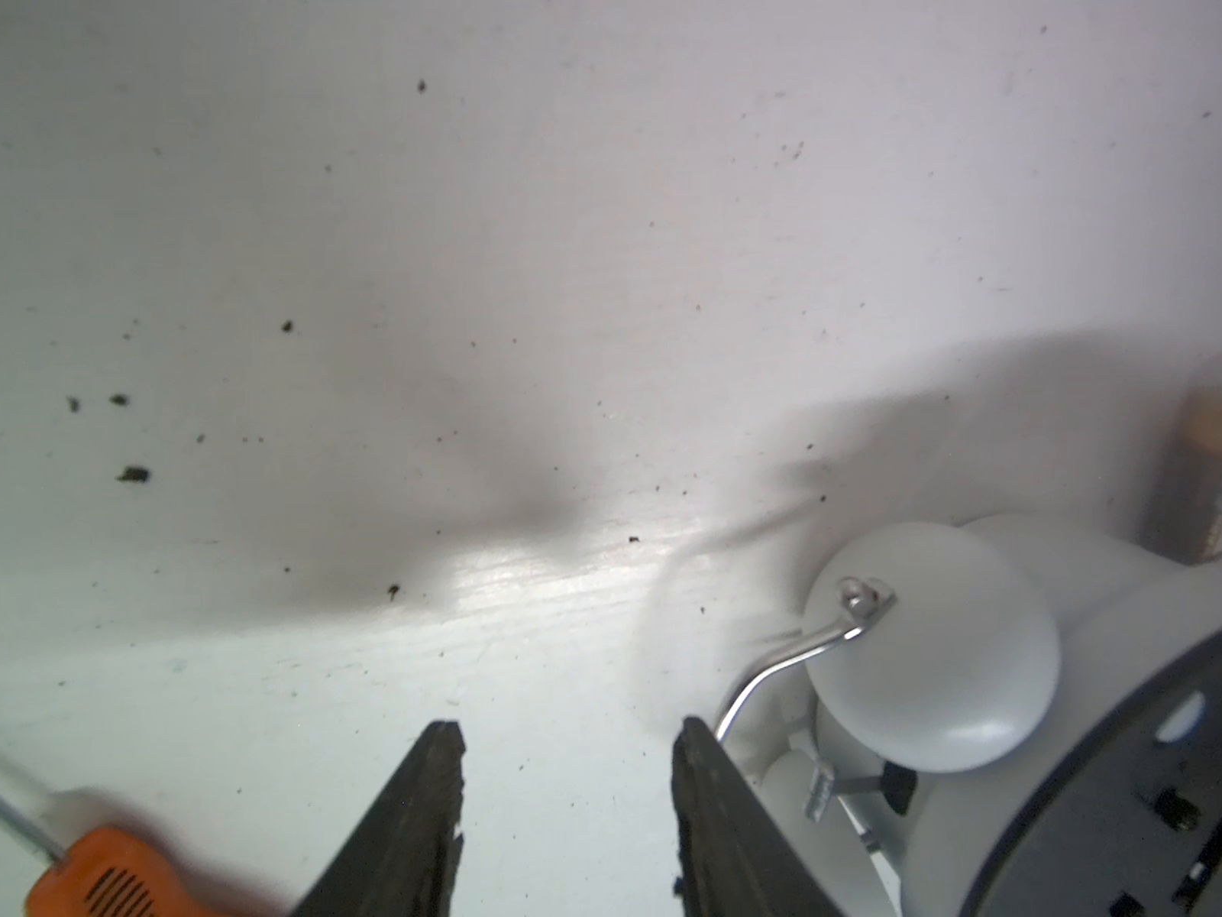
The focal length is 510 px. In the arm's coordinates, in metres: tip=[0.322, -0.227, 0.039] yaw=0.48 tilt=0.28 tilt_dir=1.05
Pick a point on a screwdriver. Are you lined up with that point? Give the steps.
Screwdriver: at (107, 873)
Spot straight below the gripper: (541, 637)
Offset right in the image ≈ -0.094 m
Offset up in the image ≈ -0.032 m
Image right, in the arm's axes = (cos(yaw), sin(yaw)) = (cos(0.48), sin(0.48)) = (0.887, 0.462)
Image up, in the arm's axes = (-sin(yaw), cos(yaw)) = (-0.462, 0.887)
Move = offset right × image right + offset up × image up = -0.094 × (0.887, 0.462) + (-0.032) × (-0.462, 0.887) = (-0.069, -0.072) m
Target = tip + move = (0.322, -0.227) + (-0.069, -0.072) = (0.253, -0.299) m
Length of the move = √((-0.069)² + (-0.072)²) = 0.100 m
Lined up (within 0.02 m)? 0.100 ≥ 0.02, so no
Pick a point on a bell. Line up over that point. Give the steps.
Bell: at (932, 652)
Spot straight below the gripper: (541, 637)
Offset right in the image ≈ 0.074 m
Offset up in the image ≈ 0.009 m (measured parallel to the ground, though from here the point appears below the landing spot)
Image right, in the arm's axes = (cos(yaw), sin(yaw)) = (cos(0.48), sin(0.48)) = (0.887, 0.462)
Image up, in the arm's axes = (-sin(yaw), cos(yaw)) = (-0.462, 0.887)
Move = offset right × image right + offset up × image up = 0.074 × (0.887, 0.462) + 0.009 × (-0.462, 0.887) = (0.061, 0.042) m
Target = tip + move = (0.322, -0.227) + (0.061, 0.042) = (0.383, -0.185) m
Length of the move = √(0.061² + 0.042²) = 0.074 m
Lined up before the move (within 0.02 m)? 0.074 ≥ 0.02, so no
